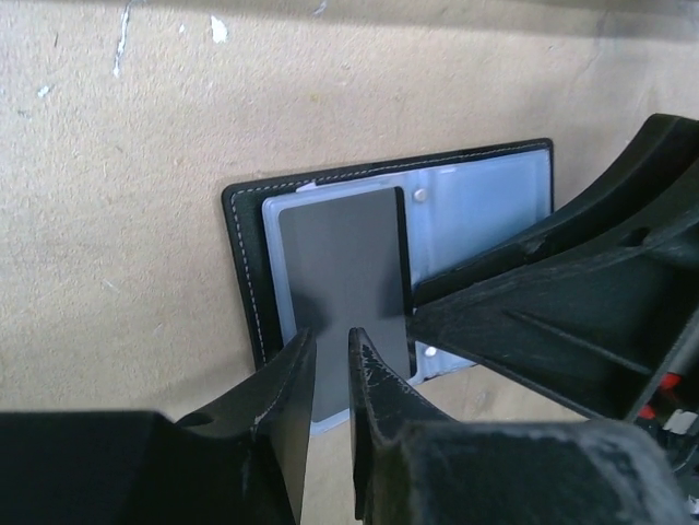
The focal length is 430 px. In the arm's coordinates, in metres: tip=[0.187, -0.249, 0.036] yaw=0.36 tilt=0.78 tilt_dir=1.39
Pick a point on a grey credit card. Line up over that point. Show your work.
Grey credit card: pixel (345, 259)
Where the gripper would land: (313, 324)
Offset right in the picture ≈ 0.012 m
Offset up in the picture ≈ 0.024 m
Picture right, in the arm's axes = (cos(yaw), sin(yaw)) = (cos(0.36), sin(0.36)) = (0.936, 0.352)
Picture up, in the arm's axes = (-sin(yaw), cos(yaw)) = (-0.352, 0.936)
Move = offset right * picture right + offset up * picture up = 0.012 * (0.936, 0.352) + 0.024 * (-0.352, 0.936) = (0.003, 0.027) m
Goal = tip + move = (0.187, -0.249) + (0.003, 0.027) = (0.190, -0.222) m
Length of the move = sqrt(0.003^2 + 0.027^2) = 0.027 m
Lined up already (within 0.02 m)? 0.027 >= 0.02, so no
